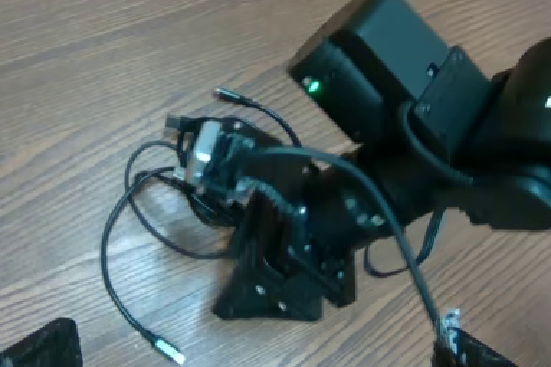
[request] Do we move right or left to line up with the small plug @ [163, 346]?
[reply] Left for the small plug @ [163, 346].
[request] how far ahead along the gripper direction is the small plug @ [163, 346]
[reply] Approx. 23.6 cm.
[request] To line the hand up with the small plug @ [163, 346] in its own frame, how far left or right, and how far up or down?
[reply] The gripper should go 8.9 cm left and 24.0 cm down.
